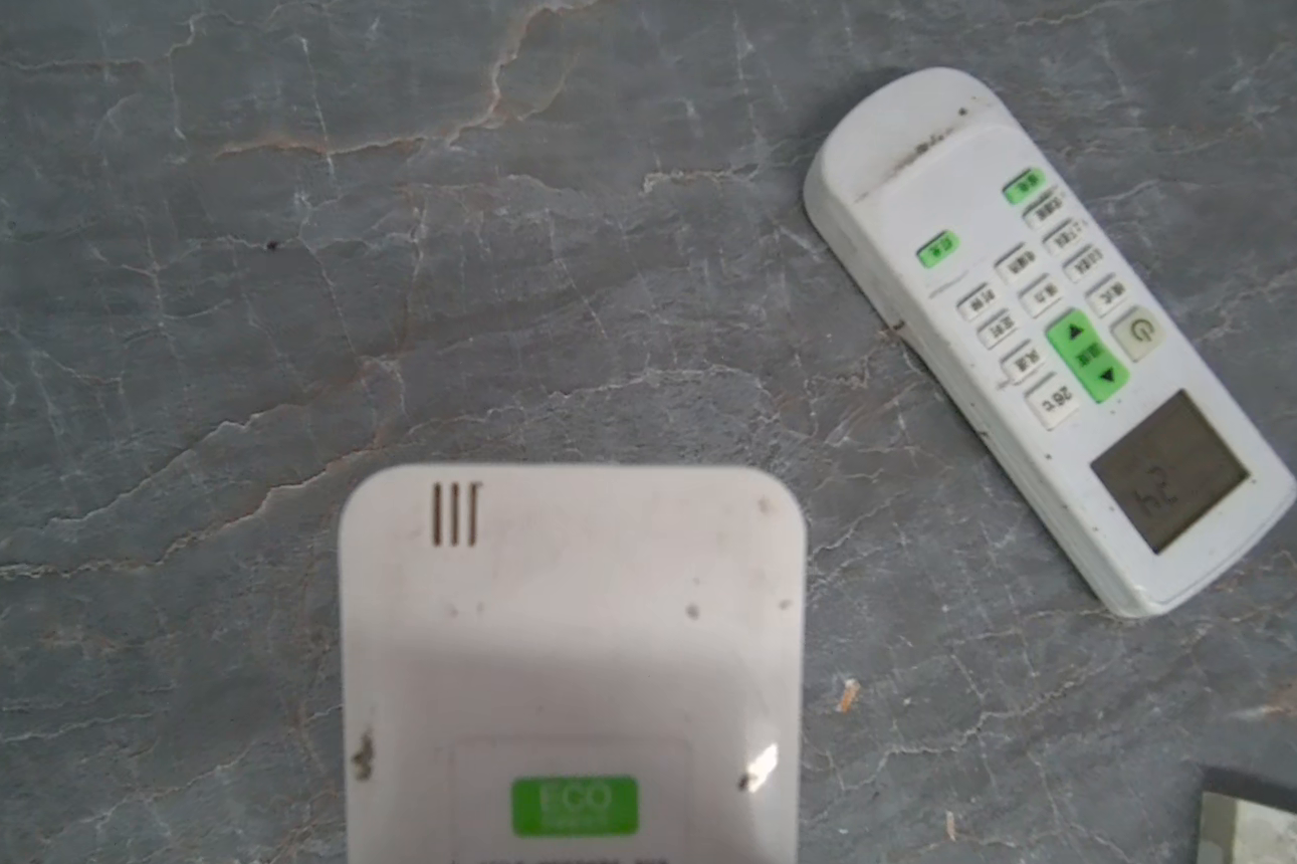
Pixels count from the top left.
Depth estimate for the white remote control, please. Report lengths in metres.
0.180 m
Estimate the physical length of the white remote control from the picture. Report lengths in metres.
0.148 m
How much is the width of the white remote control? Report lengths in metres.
0.058 m
